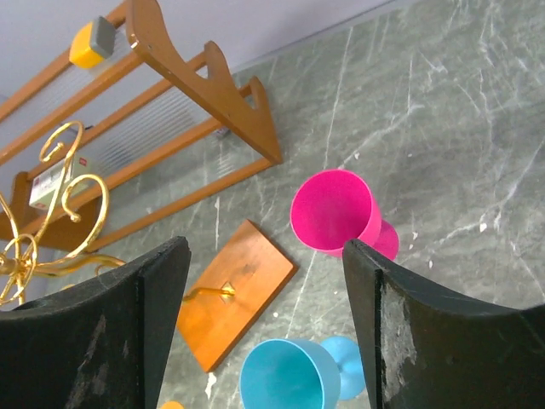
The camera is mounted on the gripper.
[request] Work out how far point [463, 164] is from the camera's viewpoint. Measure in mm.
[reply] approximately 433 millimetres
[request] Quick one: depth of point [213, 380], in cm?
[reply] approximately 50.8 centimetres
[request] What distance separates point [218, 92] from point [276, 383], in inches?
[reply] approximately 13.8 inches
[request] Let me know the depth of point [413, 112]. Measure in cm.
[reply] approximately 48.7 centimetres
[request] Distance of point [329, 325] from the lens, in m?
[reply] approximately 0.451 metres
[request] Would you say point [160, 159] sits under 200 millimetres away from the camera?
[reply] nope
